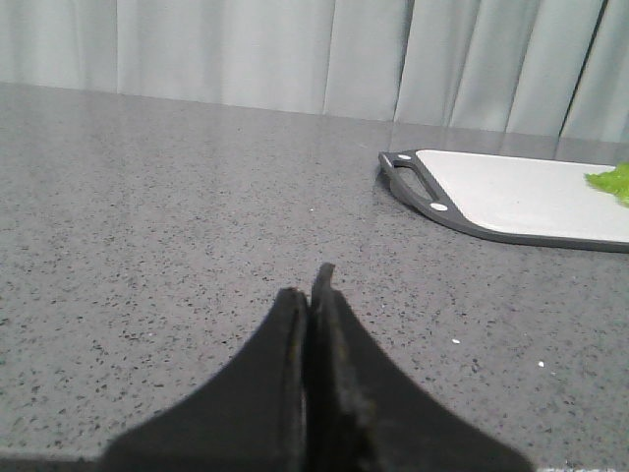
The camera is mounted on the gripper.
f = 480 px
Is the spot at pixel <473, 70> further away from the camera than the spot at pixel <559, 336>? (yes/no)
Answer:
Yes.
Need to know if the spot at pixel <25, 270> is further from the camera than the spot at pixel <212, 247>. (yes/no)
Answer:
No.
Give an estimate of the distance between the spot at pixel <537, 231> and the spot at pixel <25, 270>. No need to be exact. Tell me briefly.
Answer:
Best guess: 364 mm.
I need to know: is the spot at pixel <537, 231> over 170 mm from the camera? (yes/no)
Answer:
Yes.
Depth of the spot at pixel <341, 46> from the viewer? No need to be exact. Tell me briefly.
Answer:
Close to 721 mm.
